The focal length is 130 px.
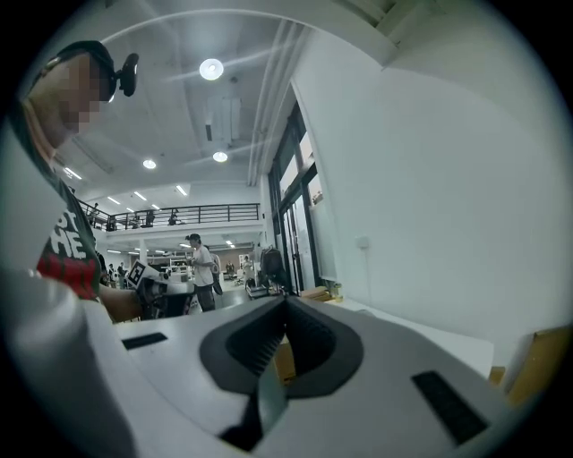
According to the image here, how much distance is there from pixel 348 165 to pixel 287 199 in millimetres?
2234

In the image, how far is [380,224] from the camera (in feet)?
2.669

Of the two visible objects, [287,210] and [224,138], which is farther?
[224,138]

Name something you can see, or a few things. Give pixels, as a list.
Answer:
- person (203, 267)

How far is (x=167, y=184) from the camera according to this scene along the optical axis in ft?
16.700

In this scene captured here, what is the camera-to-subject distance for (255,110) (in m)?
3.151

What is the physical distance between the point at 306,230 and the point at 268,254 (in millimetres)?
1572

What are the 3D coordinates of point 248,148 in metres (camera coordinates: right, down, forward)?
(-1.483, -3.017, 4.619)

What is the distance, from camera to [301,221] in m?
2.740

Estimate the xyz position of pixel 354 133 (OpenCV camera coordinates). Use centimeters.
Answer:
(55.2, -77.3, 90.7)

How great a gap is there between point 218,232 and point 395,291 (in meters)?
5.770

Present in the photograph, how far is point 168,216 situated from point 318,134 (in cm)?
658.9

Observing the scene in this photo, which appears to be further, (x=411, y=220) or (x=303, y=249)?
(x=303, y=249)

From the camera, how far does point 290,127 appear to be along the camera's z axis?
2.855 metres

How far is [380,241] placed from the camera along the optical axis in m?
0.814

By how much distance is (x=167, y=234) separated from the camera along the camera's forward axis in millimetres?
4629

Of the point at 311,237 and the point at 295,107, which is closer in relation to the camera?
the point at 311,237

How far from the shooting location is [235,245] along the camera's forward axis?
6.405 metres
